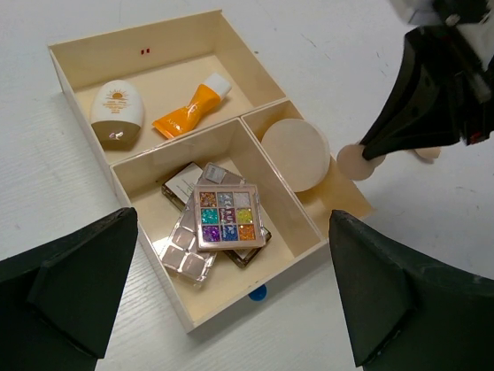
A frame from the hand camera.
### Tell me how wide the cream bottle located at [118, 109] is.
approx. 0.060 m

